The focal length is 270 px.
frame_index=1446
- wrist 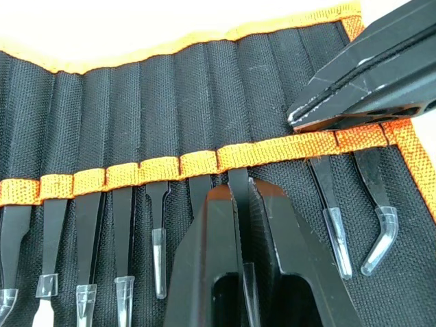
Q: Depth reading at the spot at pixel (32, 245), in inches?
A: The depth of the spot at pixel (32, 245) is 3.9 in.
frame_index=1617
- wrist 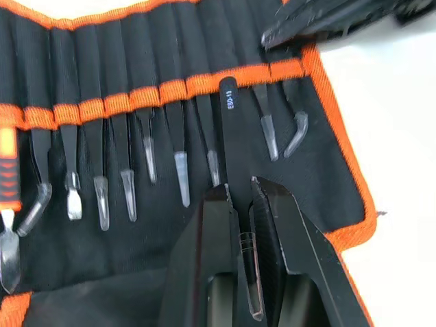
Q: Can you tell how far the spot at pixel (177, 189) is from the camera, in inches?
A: From where the picture was taken, the spot at pixel (177, 189) is about 5.3 in away.
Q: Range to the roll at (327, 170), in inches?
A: From the lens, the roll at (327, 170) is about 5.3 in away.
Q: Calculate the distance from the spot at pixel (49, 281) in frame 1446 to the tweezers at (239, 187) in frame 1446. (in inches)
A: Taking depth into account, the spot at pixel (49, 281) in frame 1446 and the tweezers at (239, 187) in frame 1446 are 3.0 in apart.
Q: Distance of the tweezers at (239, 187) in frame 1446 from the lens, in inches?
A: The estimated depth of the tweezers at (239, 187) in frame 1446 from the camera is 3.8 in.
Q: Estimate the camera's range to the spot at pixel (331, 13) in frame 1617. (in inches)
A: The distance from the camera to the spot at pixel (331, 13) in frame 1617 is 5.4 in.
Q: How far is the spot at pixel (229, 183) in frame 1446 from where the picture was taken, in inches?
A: From where the picture was taken, the spot at pixel (229, 183) in frame 1446 is about 3.9 in away.
